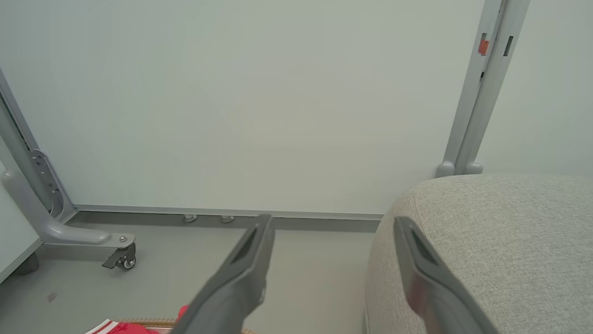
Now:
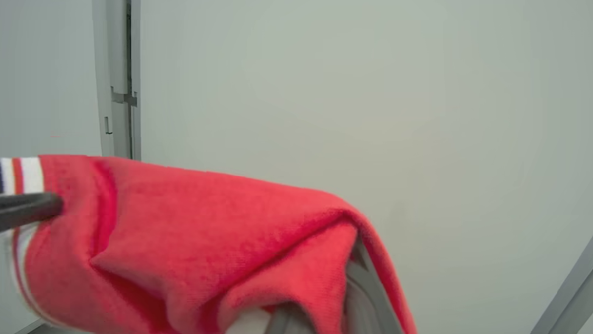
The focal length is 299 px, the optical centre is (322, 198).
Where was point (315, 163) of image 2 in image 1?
[203, 46]
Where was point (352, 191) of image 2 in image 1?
[251, 65]
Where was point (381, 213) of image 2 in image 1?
[286, 81]
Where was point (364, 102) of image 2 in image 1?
out of view
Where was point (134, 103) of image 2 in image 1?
out of view
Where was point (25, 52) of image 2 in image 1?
out of view
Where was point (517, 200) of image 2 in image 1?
[404, 27]
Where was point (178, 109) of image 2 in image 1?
[31, 31]
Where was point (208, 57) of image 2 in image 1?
out of view
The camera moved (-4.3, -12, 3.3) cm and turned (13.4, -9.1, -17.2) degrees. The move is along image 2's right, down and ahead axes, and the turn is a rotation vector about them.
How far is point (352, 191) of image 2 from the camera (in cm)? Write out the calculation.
Match in image 1: (251, 65)
Lens distortion: small
Without the rotation = (251, 65) rotated by (-13.4, 9.1, 17.2) degrees = (331, 136)
Parallax in y = 136 − 191 = -55 px
Pixels from centre = 136 − 198 = -62 px
Depth = (focal length × move down − pixels from centre × move ahead) / parallax = (299 × (-12) − (-62) × 3.3) / (-55) = (-3588 − (-204.6)) / (-55) = -3383.4 / (-55) = 61.5 cm
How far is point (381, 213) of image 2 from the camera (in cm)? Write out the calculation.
Match in image 1: (286, 81)
Lens distortion: small
Without the rotation = (286, 81) rotated by (-13.4, 9.1, 17.2) degrees = (358, 157)
Parallax in y = 157 − 213 = -56 px
Pixels from centre = 157 − 198 = -41 px
Depth = (focal length × move down − pixels from centre × move ahead) / parallax = (299 × (-12) − (-41) × 3.3) / (-56) = (-3588 − (-135.3)) / (-56) = -3452.7 / (-56) = 61.7 cm
